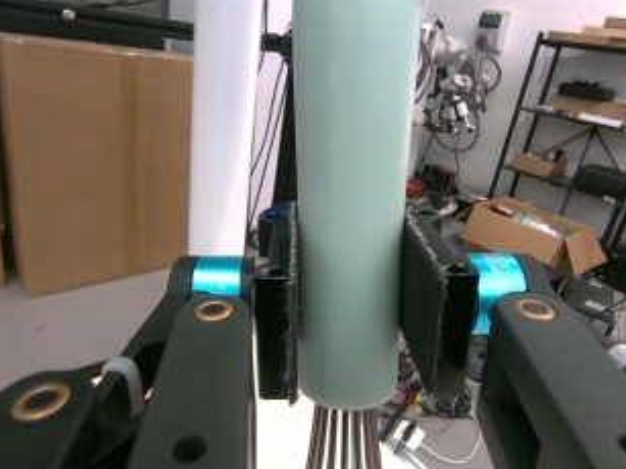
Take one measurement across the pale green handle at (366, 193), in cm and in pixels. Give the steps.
Real span ≈ 2.2 cm
Edges: (298, 192), (404, 195)
Span in pixels = √((404 - 298)² + (195 - 192)²) = 106 px
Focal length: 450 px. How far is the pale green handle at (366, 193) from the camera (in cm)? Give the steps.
Distance = focal length · real span / span in pixels = 450 · 2.2 / 106 = 9.3 cm
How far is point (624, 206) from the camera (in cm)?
243.5
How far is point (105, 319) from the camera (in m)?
1.553
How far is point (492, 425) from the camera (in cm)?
7.1
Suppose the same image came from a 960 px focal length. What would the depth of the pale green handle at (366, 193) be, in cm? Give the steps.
Distance = focal length · real span / span in pixels = 960 · 2.2 / 106 = 19.9 cm
